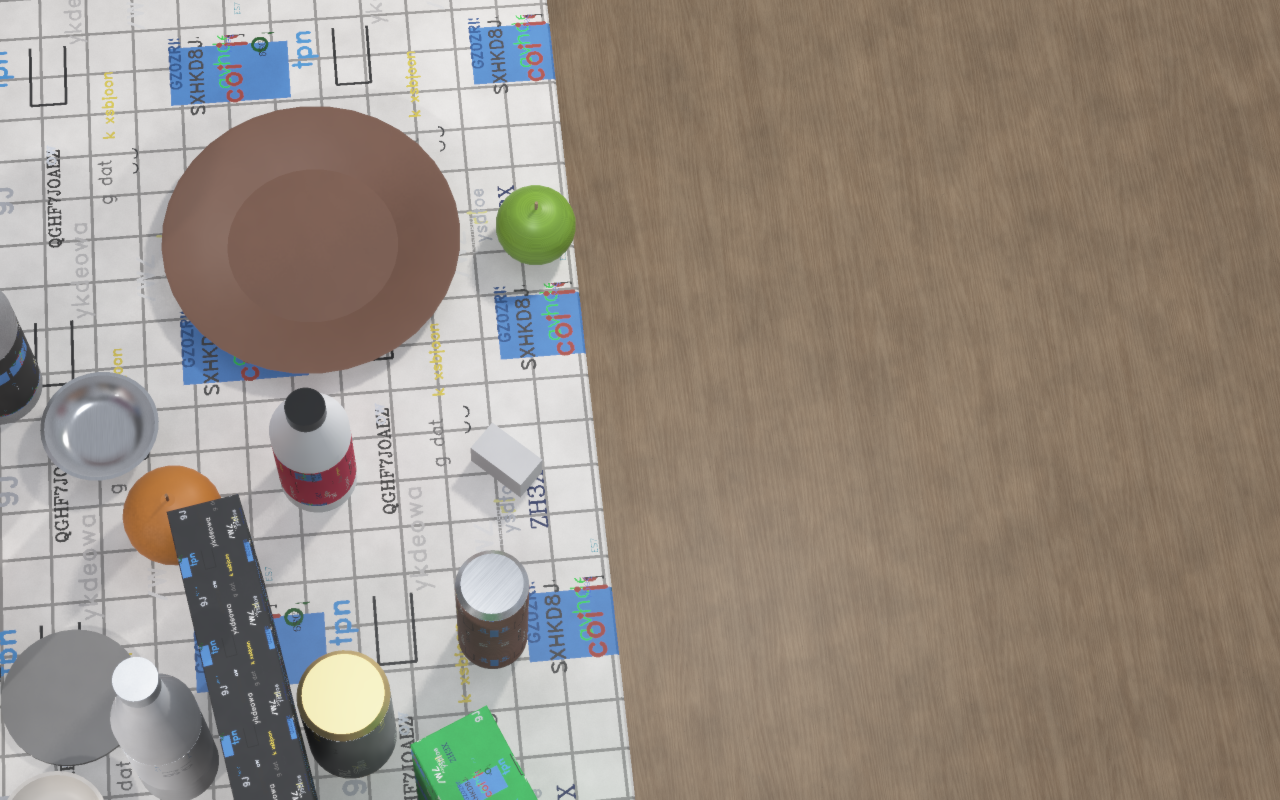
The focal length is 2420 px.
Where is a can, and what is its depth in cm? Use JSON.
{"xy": [492, 609], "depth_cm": 172.1}
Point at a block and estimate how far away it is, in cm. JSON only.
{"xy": [506, 459], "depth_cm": 187.7}
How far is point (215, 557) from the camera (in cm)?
165.7
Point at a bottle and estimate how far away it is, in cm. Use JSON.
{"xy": [162, 731], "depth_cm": 164.5}
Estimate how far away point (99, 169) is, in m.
1.984
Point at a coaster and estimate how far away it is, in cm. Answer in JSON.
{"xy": [63, 697], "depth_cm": 181.3}
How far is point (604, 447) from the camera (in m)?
2.905
